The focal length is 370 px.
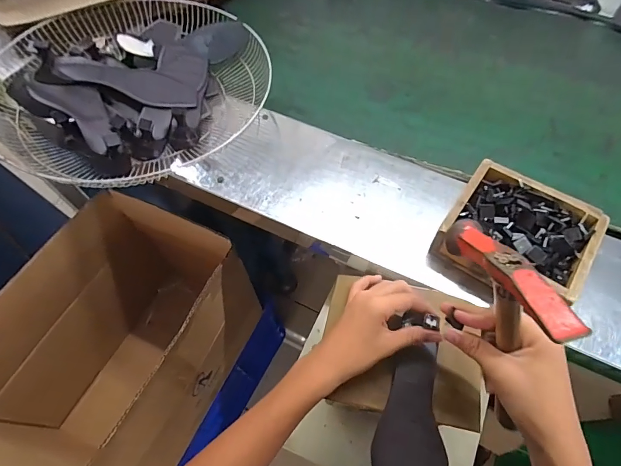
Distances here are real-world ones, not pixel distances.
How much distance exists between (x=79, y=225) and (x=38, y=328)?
215mm

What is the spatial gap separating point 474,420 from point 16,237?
1.40 m

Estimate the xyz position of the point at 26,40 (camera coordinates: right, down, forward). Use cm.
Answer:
(-47.1, -31.8, 67.8)

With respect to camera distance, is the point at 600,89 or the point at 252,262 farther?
the point at 252,262

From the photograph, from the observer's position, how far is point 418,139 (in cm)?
67.8

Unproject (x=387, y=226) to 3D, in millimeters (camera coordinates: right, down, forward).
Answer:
(117, -8, 550)

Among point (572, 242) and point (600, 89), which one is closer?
point (572, 242)

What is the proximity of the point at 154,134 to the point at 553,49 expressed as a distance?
2.642ft

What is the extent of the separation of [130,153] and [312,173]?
0.931 ft

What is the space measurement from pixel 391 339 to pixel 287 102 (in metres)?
0.53

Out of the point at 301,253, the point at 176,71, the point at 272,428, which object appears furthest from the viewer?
the point at 301,253

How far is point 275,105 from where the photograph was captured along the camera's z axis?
74.3 cm

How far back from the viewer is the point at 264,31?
0.86 m

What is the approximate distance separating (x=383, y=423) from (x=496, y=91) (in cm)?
65.0

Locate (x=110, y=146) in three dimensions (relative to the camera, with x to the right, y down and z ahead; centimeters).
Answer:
(-27.5, -11.8, 54.9)

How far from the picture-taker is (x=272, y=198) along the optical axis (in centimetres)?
58.2

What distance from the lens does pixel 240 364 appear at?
0.97 m

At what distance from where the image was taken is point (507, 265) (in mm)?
274

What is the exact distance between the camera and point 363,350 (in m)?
0.37

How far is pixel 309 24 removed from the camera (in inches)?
35.02

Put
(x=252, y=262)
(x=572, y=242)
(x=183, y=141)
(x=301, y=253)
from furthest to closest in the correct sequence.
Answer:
(x=301, y=253) → (x=252, y=262) → (x=183, y=141) → (x=572, y=242)

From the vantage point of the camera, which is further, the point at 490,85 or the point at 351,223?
the point at 490,85

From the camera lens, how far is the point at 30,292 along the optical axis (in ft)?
2.29
